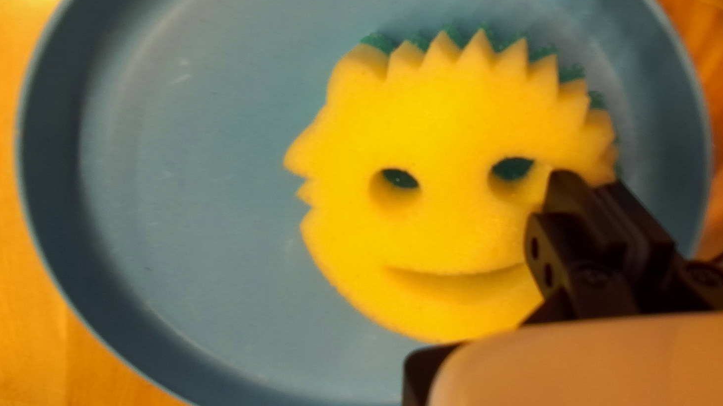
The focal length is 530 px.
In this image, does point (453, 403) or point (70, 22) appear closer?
point (453, 403)

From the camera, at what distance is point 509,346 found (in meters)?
0.075

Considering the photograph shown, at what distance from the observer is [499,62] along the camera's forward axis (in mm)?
139

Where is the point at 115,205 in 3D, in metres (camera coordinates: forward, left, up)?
(0.217, 0.101, -0.001)

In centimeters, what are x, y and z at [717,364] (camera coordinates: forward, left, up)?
(7.0, -4.8, -2.2)

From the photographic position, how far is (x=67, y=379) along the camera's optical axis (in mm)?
281

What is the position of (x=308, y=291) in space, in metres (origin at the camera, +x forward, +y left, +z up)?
(0.243, 0.025, -0.041)

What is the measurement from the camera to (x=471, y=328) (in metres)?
0.174

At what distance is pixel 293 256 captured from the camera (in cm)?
23.2

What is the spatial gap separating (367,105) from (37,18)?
121 mm

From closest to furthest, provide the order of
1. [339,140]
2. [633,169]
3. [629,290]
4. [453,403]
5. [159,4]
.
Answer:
[453,403], [629,290], [339,140], [159,4], [633,169]

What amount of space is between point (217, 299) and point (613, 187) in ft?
0.586

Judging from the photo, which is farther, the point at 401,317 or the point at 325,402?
the point at 325,402

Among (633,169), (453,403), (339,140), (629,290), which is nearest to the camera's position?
(453,403)

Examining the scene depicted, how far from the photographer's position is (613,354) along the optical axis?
72 mm

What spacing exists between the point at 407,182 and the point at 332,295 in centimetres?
9.3

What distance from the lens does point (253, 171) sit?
0.210 m

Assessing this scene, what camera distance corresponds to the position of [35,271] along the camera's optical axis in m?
0.241

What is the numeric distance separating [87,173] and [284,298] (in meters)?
0.098

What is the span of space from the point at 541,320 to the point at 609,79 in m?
0.118

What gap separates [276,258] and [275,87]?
7.8 centimetres

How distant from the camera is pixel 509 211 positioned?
156 millimetres
